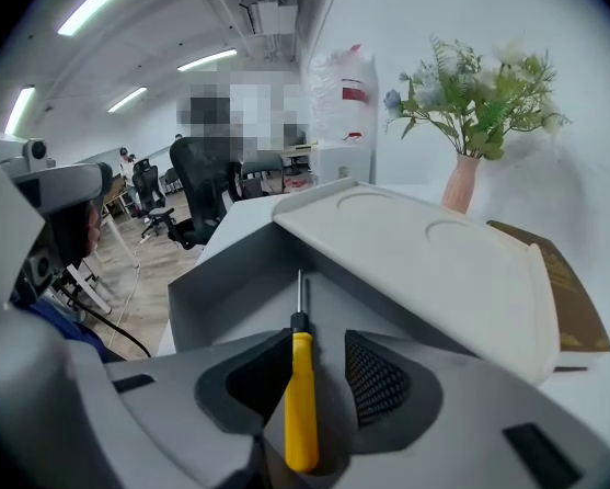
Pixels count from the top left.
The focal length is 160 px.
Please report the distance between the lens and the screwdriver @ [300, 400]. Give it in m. About 0.096 m
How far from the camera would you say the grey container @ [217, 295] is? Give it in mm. About 163 mm
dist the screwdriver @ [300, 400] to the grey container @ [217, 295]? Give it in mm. About 128 mm
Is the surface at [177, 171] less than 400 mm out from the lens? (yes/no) No
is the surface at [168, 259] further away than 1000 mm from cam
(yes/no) Yes
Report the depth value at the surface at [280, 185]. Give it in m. About 1.653 m
